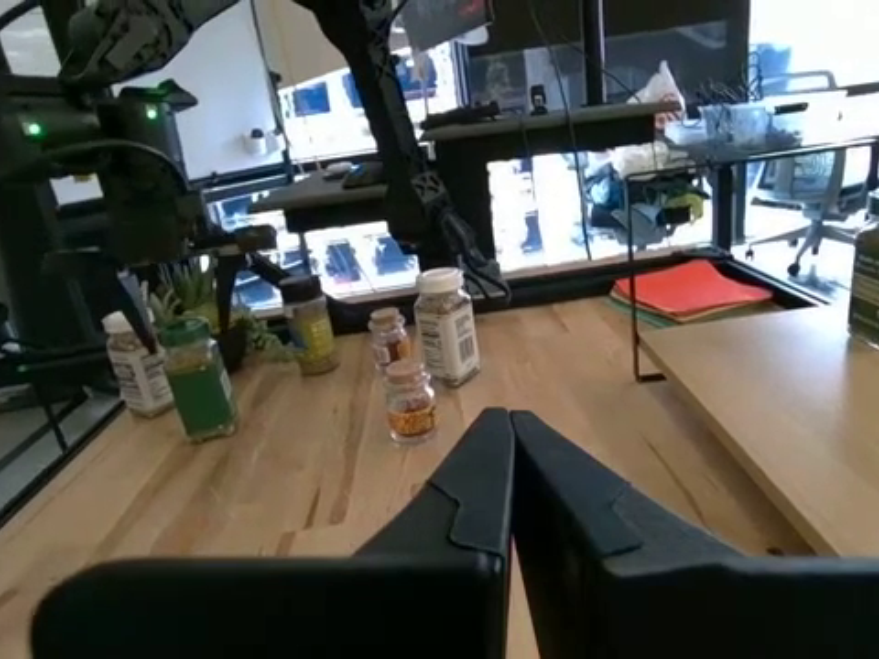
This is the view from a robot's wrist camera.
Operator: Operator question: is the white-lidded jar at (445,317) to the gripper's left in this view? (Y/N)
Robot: Y
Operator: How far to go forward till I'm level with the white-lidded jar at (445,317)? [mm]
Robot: 423mm
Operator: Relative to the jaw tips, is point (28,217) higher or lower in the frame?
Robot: higher
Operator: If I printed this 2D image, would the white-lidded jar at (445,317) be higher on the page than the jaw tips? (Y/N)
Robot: Y
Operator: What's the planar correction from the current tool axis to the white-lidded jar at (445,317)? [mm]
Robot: left 21mm; down 121mm
